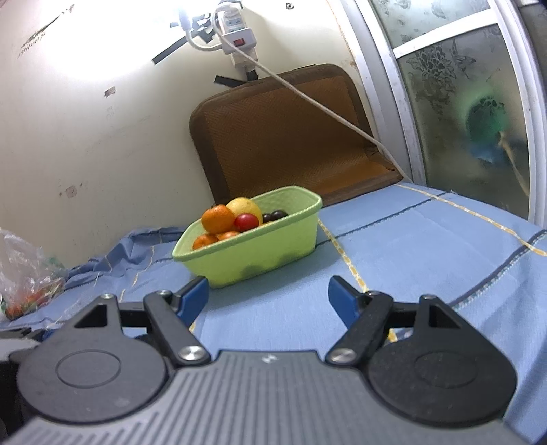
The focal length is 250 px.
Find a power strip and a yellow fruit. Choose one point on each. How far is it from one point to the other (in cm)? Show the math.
Power strip: pixel (239, 38), depth ≈ 40.5 cm
Yellow fruit: pixel (244, 207), depth ≈ 33.8 cm
Offset in the image plane ≈ 34.3 cm
Depth offset = 40.5 − 33.8 = 6.7 cm
Distance = √(offset in the image plane² + depth offset²) = √(34.3² + 6.7²) = 34.9 cm
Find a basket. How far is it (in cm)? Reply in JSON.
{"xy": [274, 250], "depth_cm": 26.0}
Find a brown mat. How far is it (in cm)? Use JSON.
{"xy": [291, 137], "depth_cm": 51.0}
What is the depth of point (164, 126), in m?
0.49
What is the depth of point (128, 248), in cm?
51.4
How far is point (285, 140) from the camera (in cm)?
51.0
